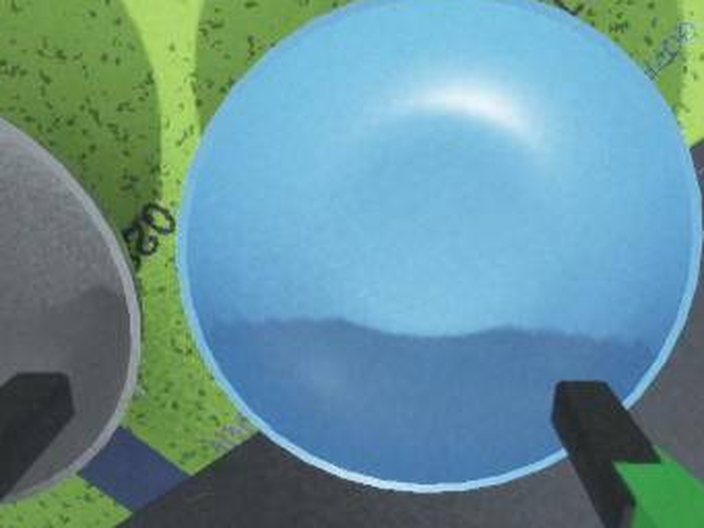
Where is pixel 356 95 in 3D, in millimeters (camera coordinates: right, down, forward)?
(2, -54, 175)

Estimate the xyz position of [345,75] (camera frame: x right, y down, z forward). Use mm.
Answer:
(-1, -59, 169)

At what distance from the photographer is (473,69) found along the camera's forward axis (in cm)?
16.9

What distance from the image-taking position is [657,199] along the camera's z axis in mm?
166

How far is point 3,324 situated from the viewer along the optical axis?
0.21 meters

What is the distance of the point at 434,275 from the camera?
0.20 metres

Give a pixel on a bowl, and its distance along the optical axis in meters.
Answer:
(436, 236), 0.196 meters

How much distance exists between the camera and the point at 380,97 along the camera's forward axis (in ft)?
0.58

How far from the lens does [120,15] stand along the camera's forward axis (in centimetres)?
18.4

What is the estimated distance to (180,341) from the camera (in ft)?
0.71

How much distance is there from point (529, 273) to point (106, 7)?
6.75 inches

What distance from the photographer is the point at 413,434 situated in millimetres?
200
